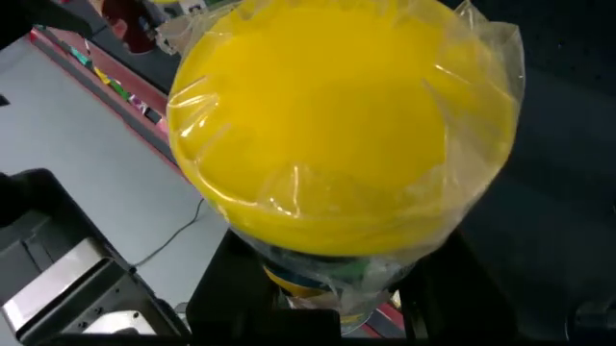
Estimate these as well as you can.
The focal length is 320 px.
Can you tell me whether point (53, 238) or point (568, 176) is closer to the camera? point (568, 176)
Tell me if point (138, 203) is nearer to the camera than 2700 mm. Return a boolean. True
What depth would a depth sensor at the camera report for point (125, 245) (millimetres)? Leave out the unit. 1330
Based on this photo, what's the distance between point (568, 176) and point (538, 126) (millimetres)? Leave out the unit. 64
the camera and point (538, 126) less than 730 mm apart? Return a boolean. True
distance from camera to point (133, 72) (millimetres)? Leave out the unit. 493
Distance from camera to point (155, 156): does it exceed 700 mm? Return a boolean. True
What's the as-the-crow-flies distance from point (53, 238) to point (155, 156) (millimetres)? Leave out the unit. 1084
